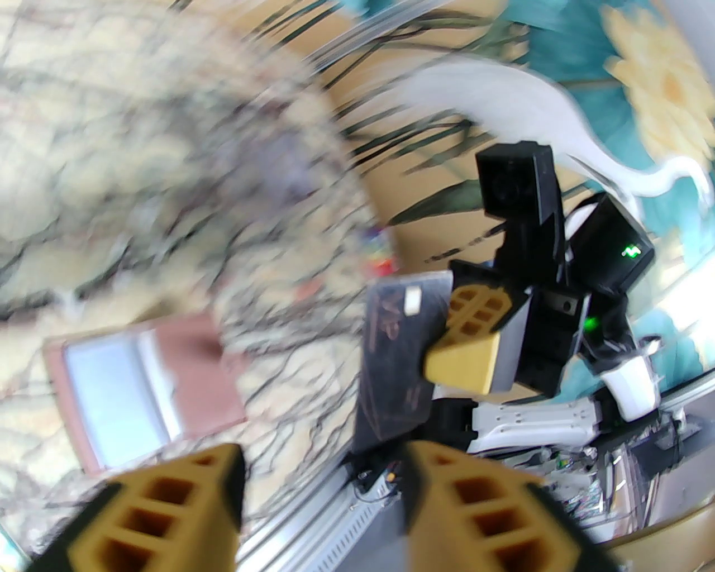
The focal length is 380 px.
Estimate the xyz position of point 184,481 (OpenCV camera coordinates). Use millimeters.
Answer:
(-30, 45, 68)

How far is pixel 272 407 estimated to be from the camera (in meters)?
0.382

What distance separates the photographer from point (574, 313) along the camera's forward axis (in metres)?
0.178

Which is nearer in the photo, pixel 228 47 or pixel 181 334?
pixel 181 334

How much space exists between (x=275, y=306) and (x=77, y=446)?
28.1 centimetres

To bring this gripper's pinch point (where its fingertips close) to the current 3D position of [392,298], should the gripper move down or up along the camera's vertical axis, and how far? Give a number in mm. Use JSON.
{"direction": "up", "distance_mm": 36}

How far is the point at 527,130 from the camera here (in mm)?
617

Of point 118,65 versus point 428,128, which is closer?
point 118,65

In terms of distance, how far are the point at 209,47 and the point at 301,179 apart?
0.269 metres

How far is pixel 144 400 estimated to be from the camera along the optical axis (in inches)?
10.23

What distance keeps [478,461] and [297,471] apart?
14.14 inches

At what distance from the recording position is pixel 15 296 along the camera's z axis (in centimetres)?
20.1

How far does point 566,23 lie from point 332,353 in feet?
2.703

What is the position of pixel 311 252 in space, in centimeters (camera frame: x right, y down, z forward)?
(-1.8, -3.3, 53.7)

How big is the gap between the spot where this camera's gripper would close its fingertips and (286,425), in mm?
324

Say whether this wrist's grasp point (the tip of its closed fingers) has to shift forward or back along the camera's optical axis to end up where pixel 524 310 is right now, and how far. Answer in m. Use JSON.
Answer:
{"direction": "forward", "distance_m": 0.082}

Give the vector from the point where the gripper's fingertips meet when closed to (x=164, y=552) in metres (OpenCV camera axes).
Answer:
(-0.021, 0.001, -0.048)

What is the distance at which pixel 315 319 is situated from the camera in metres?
0.493

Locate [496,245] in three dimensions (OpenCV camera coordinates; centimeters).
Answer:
(34.7, -5.9, 69.0)

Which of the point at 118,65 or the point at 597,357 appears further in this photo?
the point at 118,65

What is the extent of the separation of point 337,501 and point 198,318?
28.9 cm

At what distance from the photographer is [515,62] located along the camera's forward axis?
0.595 meters

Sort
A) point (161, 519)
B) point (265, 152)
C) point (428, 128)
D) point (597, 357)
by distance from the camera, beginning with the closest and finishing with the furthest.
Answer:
1. point (161, 519)
2. point (597, 357)
3. point (265, 152)
4. point (428, 128)

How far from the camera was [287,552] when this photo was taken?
0.317 metres

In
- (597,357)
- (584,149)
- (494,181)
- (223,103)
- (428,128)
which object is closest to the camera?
(494,181)

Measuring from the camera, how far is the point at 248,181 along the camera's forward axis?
18.38 inches

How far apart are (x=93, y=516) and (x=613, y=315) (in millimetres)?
339
